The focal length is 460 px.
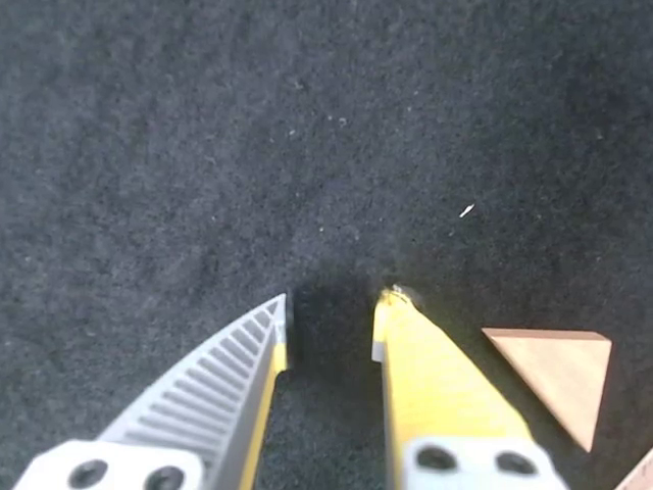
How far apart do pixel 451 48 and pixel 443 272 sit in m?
0.057

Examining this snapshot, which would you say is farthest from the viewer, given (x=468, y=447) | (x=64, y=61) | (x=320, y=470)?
(x=320, y=470)

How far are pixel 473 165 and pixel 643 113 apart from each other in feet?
0.151

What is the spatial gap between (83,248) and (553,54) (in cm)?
12.8

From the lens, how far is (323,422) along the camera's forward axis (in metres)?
0.132

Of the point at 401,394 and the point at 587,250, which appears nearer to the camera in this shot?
the point at 401,394

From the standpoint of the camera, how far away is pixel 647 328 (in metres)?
0.132

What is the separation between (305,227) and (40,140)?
68mm

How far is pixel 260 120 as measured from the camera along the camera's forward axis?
0.115 m

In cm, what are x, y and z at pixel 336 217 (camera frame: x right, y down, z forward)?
(0.5, -0.5, 12.1)

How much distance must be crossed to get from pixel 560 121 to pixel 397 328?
68 millimetres

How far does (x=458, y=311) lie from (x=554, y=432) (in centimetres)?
4.9

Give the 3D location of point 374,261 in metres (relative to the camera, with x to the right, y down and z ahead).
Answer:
(0.016, 0.006, 0.124)

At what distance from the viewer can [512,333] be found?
128 mm

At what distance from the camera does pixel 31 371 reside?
12.4 cm

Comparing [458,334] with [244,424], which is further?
[458,334]

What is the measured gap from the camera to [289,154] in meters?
0.117

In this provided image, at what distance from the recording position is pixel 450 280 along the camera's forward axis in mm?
126

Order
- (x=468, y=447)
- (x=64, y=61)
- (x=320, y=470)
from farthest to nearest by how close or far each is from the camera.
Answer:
(x=320, y=470) > (x=64, y=61) > (x=468, y=447)

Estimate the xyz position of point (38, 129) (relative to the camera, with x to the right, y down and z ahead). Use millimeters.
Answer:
(-67, -27, 113)

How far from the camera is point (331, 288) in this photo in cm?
12.4

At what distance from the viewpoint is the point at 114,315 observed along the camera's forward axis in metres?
0.123
